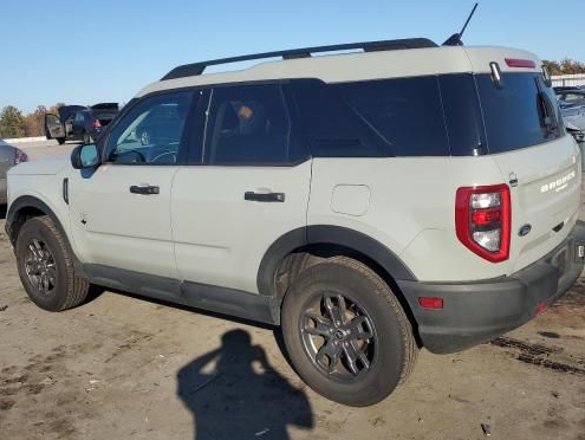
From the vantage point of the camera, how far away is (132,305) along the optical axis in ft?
17.2

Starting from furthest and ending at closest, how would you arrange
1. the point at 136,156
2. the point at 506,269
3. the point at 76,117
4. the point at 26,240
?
the point at 76,117, the point at 26,240, the point at 136,156, the point at 506,269

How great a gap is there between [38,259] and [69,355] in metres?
1.23

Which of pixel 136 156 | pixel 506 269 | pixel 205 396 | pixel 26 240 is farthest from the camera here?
pixel 26 240

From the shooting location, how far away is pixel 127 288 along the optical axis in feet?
14.5

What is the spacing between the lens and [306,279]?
337 cm

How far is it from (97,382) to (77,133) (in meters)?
20.3

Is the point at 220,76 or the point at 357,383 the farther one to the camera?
the point at 220,76

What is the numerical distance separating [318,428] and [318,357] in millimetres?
435

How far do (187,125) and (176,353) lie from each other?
159cm

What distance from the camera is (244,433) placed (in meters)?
3.13

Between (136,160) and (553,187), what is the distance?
2836mm

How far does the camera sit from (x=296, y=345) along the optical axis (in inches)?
138

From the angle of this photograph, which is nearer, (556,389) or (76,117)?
(556,389)

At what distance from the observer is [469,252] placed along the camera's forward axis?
2806 millimetres

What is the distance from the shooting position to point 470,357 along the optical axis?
3.80 meters

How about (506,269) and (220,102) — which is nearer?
(506,269)

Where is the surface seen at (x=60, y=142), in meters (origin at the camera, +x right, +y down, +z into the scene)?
(-10.75, -3.60, 27.79)

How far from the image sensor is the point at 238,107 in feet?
12.2

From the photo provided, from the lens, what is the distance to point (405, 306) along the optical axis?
123 inches

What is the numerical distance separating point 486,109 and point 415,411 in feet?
5.50

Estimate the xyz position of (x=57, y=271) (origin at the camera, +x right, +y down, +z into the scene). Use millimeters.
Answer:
(-1941, 425, 4937)

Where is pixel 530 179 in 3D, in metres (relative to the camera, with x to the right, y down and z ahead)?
(1.23, -0.21, 2.98)
